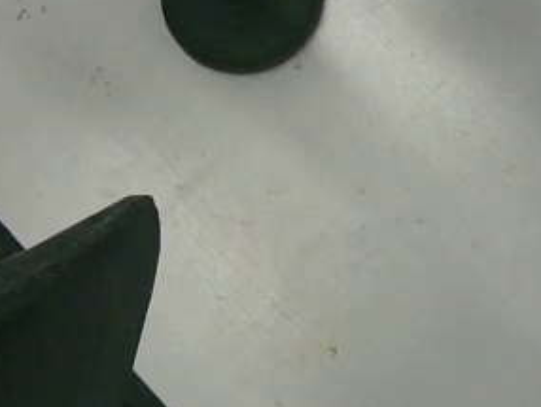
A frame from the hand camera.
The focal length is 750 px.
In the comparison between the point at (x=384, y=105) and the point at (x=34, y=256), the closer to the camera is the point at (x=34, y=256).
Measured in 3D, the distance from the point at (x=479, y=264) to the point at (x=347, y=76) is 15.2 centimeters.
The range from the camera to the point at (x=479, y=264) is 48.1 centimeters.
